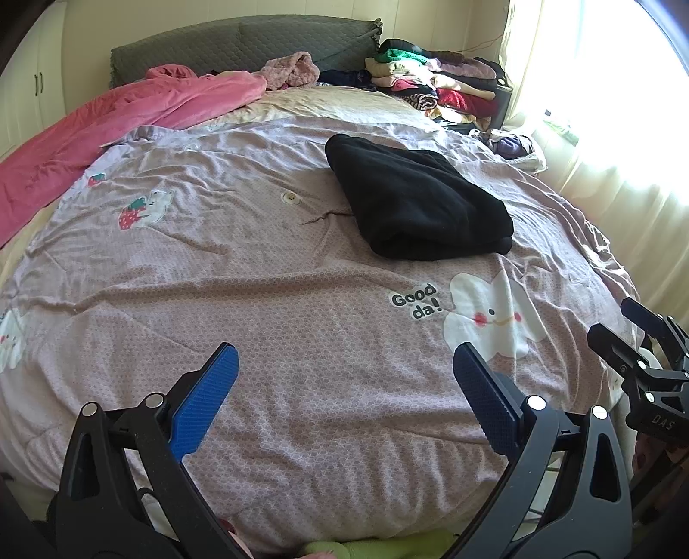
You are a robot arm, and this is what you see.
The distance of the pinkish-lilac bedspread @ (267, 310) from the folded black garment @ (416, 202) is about 17.3 centimeters.
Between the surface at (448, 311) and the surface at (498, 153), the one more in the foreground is the surface at (448, 311).
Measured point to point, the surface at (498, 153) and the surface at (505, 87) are 74.4 centimeters apart.
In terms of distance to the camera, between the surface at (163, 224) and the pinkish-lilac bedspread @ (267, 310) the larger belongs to the surface at (163, 224).
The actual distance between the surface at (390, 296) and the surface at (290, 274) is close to 8.8 centimeters.
